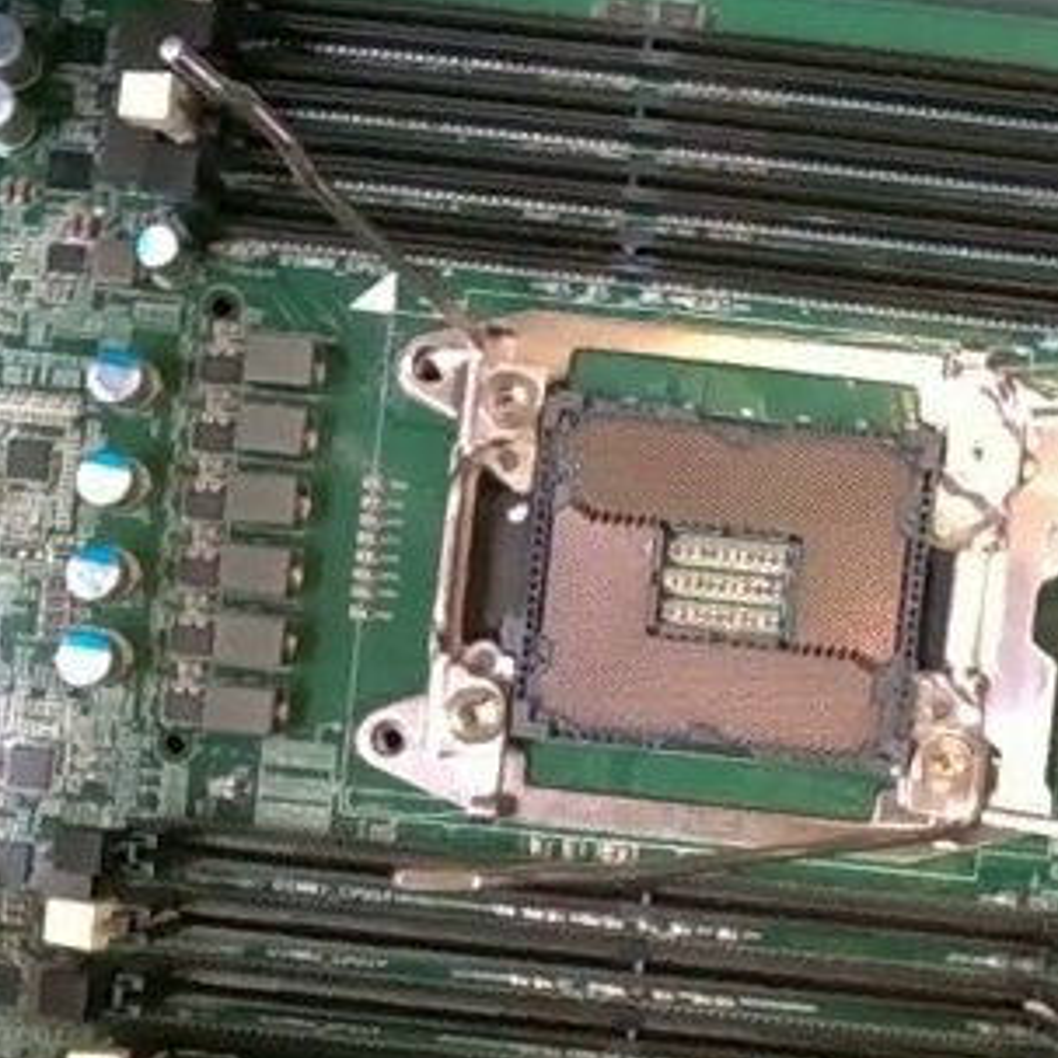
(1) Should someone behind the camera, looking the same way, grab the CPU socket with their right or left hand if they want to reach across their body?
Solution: left
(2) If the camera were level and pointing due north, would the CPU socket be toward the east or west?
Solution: east
